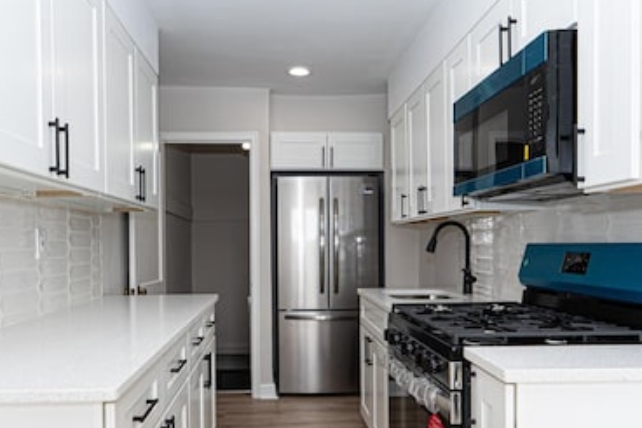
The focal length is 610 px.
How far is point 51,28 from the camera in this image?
5.88 ft

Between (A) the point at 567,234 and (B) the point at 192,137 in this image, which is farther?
(B) the point at 192,137

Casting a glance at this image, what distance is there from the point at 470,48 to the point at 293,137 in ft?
7.68

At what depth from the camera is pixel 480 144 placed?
232 cm

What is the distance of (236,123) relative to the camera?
15.4 feet

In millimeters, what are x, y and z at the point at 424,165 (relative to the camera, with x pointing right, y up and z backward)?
(572, 266, -3443)

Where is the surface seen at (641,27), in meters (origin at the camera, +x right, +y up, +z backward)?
(0.76, 0.44, -1.53)

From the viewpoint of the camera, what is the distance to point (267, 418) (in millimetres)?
4074

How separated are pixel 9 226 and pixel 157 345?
2.86 feet

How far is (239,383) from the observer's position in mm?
5235

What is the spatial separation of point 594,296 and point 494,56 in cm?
96

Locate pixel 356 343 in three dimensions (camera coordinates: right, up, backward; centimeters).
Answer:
(27, -102, -472)

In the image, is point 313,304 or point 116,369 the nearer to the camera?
point 116,369

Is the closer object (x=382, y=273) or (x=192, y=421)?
(x=192, y=421)

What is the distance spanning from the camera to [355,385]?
470 centimetres

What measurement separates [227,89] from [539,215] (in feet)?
9.06

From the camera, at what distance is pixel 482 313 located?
2.32m

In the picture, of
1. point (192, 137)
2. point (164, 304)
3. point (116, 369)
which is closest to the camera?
point (116, 369)

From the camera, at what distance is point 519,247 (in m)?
2.97

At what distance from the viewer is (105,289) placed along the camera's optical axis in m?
3.43

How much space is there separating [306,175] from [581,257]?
287 centimetres

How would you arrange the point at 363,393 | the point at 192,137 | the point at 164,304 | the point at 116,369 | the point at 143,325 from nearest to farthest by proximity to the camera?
the point at 116,369 < the point at 143,325 < the point at 164,304 < the point at 363,393 < the point at 192,137

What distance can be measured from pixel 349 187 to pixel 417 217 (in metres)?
1.29
